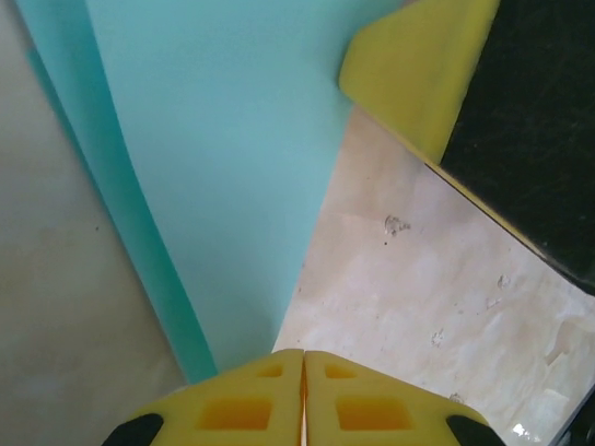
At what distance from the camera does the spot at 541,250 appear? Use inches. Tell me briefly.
2.6in.
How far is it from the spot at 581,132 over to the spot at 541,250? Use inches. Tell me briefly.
Around 0.7in.
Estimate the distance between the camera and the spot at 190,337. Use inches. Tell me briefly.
Around 3.8in.
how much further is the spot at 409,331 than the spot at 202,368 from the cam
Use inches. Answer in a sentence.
It's 1.9in farther away.
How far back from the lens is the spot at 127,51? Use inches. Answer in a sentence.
The spot at 127,51 sits about 3.0in away.
